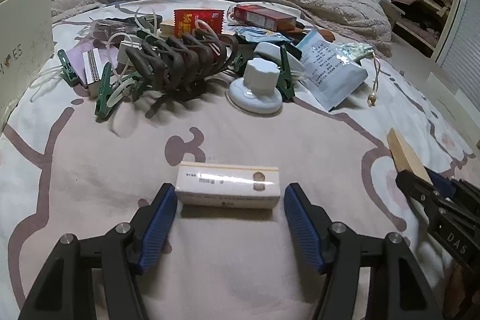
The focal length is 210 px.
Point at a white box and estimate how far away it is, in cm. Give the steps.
Pixel: (241, 186)
Edges: (176, 182), (279, 189)
Span in the image = sqrt((279 - 176)^2 + (189 - 182)^2) = 103 px
Actual span: about 5.5 cm
Depth = focal length * actual span / span in the image = 210 * 5.5 / 103 = 11.2 cm
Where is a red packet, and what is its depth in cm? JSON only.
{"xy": [185, 16], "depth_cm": 20.7}
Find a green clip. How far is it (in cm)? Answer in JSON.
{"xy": [71, 77], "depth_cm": 17.3}
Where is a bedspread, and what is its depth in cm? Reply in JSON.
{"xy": [230, 276], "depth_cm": 8.5}
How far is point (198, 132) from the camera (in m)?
0.150
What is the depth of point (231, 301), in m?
0.076
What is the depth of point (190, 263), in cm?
8.8
